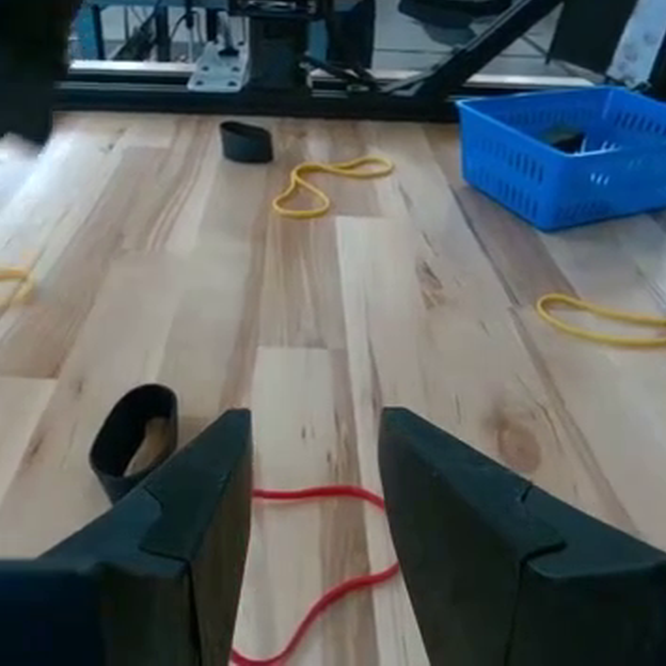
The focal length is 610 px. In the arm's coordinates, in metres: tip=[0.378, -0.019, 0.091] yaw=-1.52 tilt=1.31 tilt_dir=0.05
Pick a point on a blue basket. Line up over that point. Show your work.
Blue basket: at (650, 149)
Going straight down, the gripper lands: below the picture
Gap right in the picture ≈ 0.227 m
Gap up in the picture ≈ 0.294 m
Picture right, in the arm's axes = (cos(yaw), sin(yaw)) = (cos(-1.52), sin(-1.52)) = (0.051, -0.999)
Picture up, in the arm's axes = (-sin(yaw), cos(yaw)) = (0.999, 0.051)
Move = gap right × picture right + gap up × picture up = 0.227 × (0.051, -0.999) + 0.294 × (0.999, 0.051) = (0.305, -0.212) m
Target = tip + move = (0.378, -0.019) + (0.305, -0.212) = (0.683, -0.231) m
Distance to move = √(0.305² + (-0.212)²) = 0.371 m
Lined up to begin with (within 0.02 m)? 0.371 ≥ 0.02, so no
